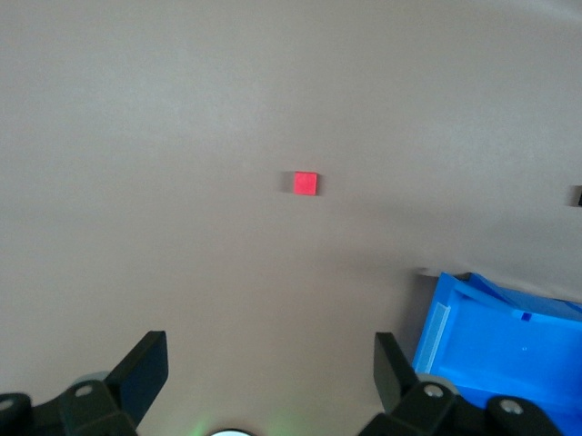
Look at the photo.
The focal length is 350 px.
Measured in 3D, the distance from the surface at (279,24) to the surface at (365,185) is 11.4 in.
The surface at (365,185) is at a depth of 23.5 in.
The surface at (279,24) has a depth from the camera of 21.7 in.
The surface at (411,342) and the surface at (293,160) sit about 15.6 in from each other.
